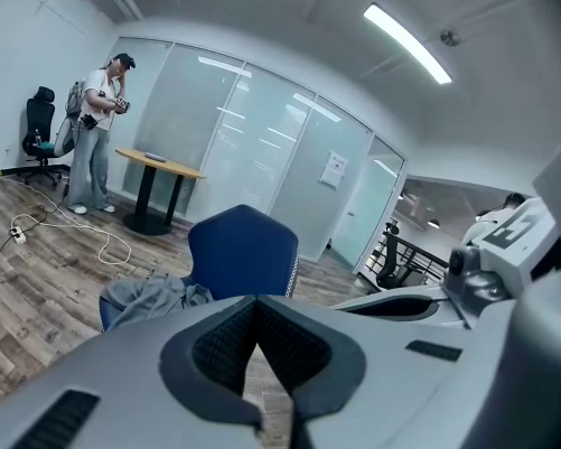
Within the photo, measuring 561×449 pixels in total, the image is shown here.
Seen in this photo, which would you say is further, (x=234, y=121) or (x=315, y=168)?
(x=315, y=168)

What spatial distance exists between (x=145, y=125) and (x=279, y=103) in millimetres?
1855

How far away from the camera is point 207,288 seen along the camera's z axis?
591mm

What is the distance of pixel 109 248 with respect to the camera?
92.0 cm

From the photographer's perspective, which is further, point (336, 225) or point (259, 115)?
point (336, 225)

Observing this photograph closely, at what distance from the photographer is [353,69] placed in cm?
201.4

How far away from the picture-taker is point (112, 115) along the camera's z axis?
0.946m

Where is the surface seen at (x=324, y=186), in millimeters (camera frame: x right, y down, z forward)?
(656, -559, 2478)

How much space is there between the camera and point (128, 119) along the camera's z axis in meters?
1.479

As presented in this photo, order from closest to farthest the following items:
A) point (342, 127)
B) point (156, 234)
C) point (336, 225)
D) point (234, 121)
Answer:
1. point (156, 234)
2. point (234, 121)
3. point (342, 127)
4. point (336, 225)

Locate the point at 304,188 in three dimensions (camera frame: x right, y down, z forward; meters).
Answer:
(0.344, -0.512, 2.409)

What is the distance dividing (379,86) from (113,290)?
3.779 m

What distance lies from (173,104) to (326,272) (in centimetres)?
327.4

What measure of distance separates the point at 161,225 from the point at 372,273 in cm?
357.5

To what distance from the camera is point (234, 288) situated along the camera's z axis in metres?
0.545

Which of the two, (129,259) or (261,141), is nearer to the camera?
(129,259)

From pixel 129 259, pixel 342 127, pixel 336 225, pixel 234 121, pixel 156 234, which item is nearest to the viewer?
pixel 129 259

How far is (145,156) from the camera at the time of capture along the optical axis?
1.209 meters

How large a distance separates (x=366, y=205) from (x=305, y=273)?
1.689m

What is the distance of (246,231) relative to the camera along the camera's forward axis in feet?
1.892

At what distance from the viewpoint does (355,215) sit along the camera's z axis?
2.962 meters

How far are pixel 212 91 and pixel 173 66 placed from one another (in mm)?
707

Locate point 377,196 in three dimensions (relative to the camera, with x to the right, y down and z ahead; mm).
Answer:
(1767, -482, 2893)
